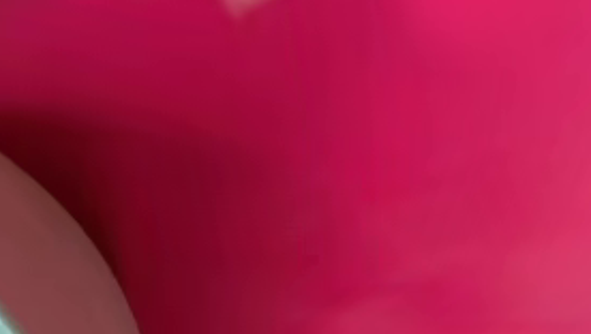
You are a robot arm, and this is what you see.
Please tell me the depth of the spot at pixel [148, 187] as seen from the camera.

4.1 inches

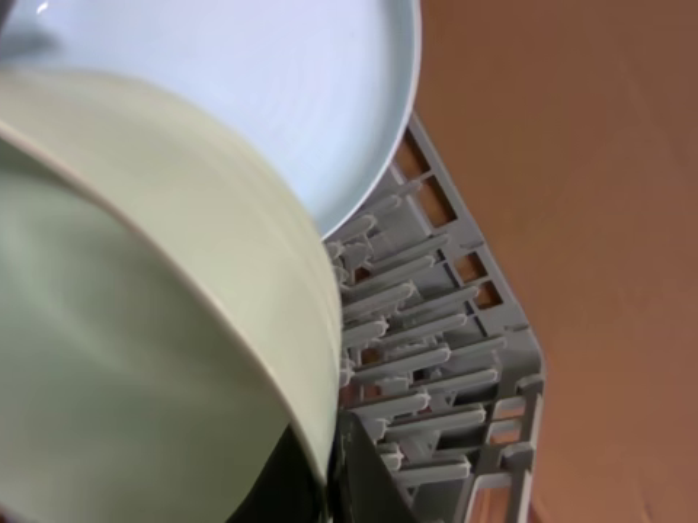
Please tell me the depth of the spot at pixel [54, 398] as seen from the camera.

5.4 inches

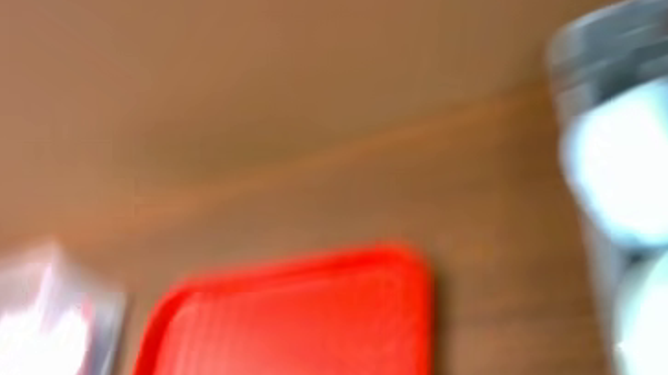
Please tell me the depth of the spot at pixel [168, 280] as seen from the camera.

25.5 inches

